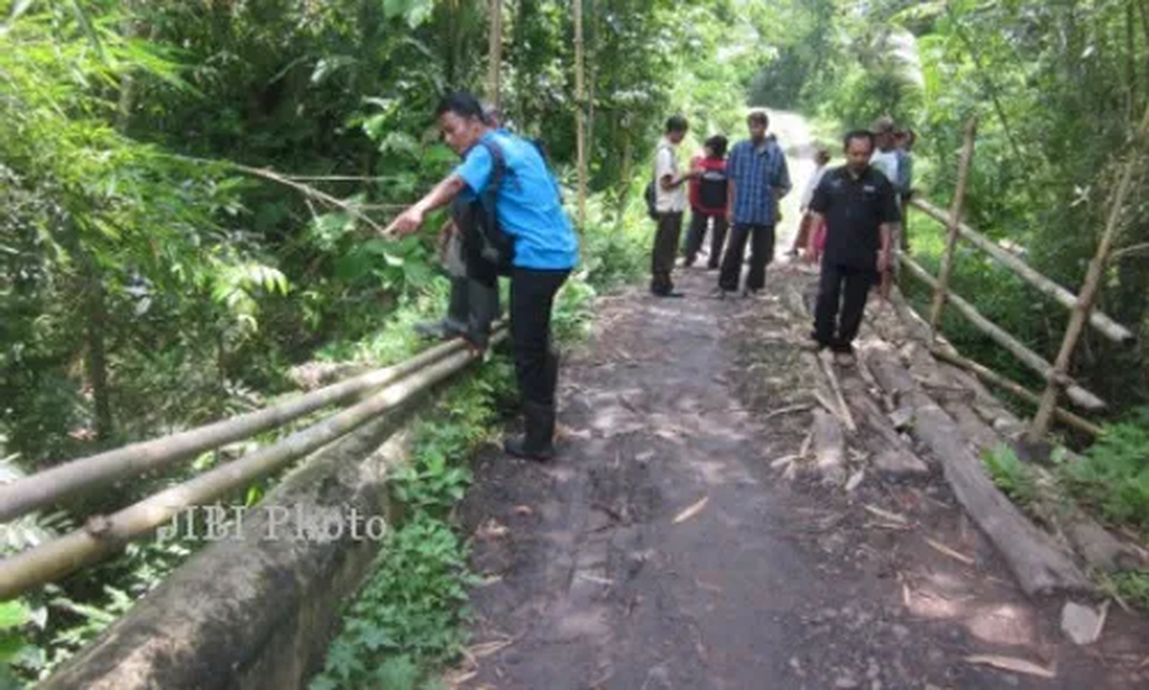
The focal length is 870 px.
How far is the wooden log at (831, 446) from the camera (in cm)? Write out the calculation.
Edge pixels: (827, 412), (830, 482)
Actual span ≈ 38.4 cm
Span in the image = √((830 − 827)² + (482 − 412)²) = 70 px
Distance = focal length × actual span / span in the image = 870 × 38.4 / 70 = 477.3 cm
